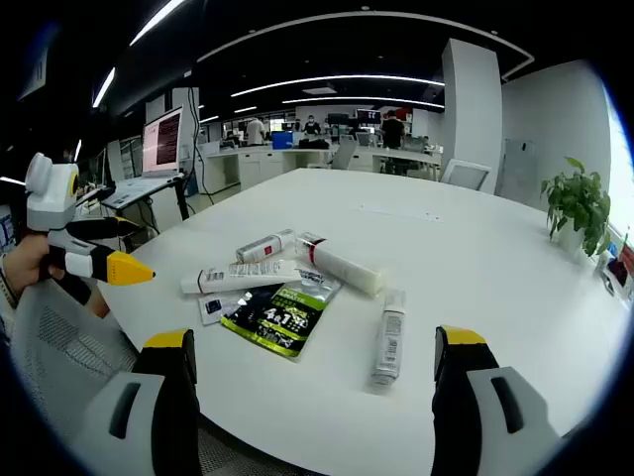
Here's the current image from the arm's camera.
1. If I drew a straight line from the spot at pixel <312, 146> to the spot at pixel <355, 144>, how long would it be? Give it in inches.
30.2 inches
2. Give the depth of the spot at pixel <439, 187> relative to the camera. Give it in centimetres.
85.3 centimetres
